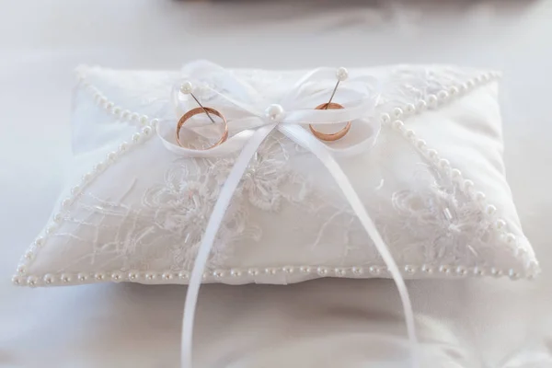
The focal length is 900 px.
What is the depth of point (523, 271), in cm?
34.8
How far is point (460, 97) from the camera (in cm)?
38.8
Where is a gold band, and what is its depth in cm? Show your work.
Location: (201, 111)
Opposite edges: (178, 120), (227, 127)
Apparent size = √((227 - 178)² + (127 - 120)²) = 49 px
Actual size ≈ 2.0 cm
Depth = focal length × actual size / apparent size = 900 × 2.0 / 49 = 36.7 cm
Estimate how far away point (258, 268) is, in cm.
35.9
